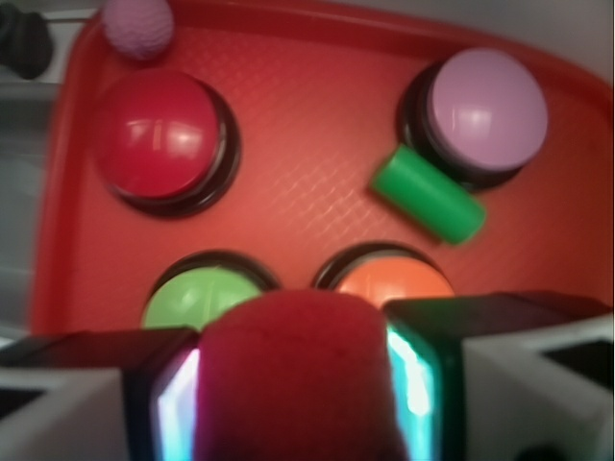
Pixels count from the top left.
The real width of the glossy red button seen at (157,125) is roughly 6.5 centimetres.
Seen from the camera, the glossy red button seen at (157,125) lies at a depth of 15.3 centimetres.
